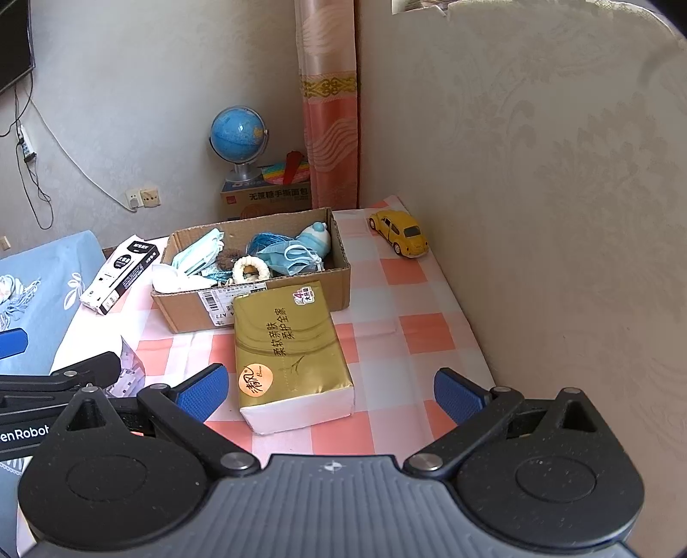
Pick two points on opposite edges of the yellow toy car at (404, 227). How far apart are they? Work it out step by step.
Actual size ≈ 5.3 cm
Opposite edges: (389, 243), (414, 218)
Size in pixels = sqrt((414 - 389)^2 + (243 - 218)^2) = 35 px
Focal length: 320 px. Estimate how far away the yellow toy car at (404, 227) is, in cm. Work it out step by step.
Distance from the camera = focal length * actual size / size in pixels = 320 * 5.3 / 35 = 48.5 cm
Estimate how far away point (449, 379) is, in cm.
11.7
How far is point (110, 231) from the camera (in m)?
1.30
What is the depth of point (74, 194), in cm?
111.4
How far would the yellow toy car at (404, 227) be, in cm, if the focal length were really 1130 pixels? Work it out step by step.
Distance from the camera = focal length * actual size / size in pixels = 1130 * 5.3 / 35 = 171.1 cm
